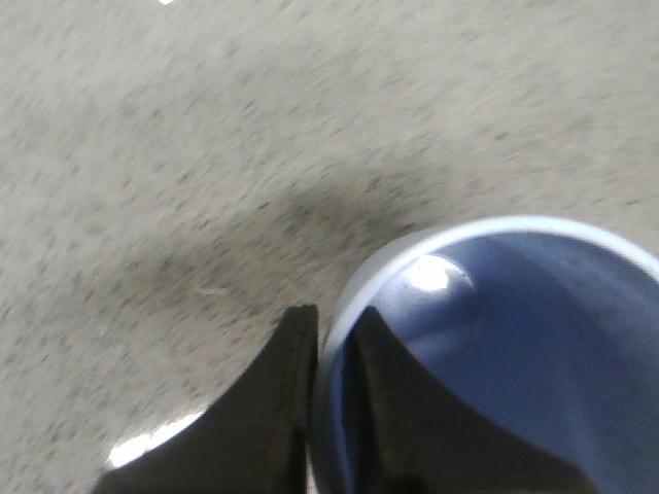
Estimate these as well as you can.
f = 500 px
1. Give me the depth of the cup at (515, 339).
roughly 161 mm
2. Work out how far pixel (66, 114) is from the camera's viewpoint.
roughly 204 mm
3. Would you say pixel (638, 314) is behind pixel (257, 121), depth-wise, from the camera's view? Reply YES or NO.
NO
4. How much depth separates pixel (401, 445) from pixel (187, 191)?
roughly 143 mm
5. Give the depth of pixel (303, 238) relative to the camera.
roughly 213 mm
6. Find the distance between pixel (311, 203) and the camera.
roughly 215 mm
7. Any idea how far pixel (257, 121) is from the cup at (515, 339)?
roughly 132 mm
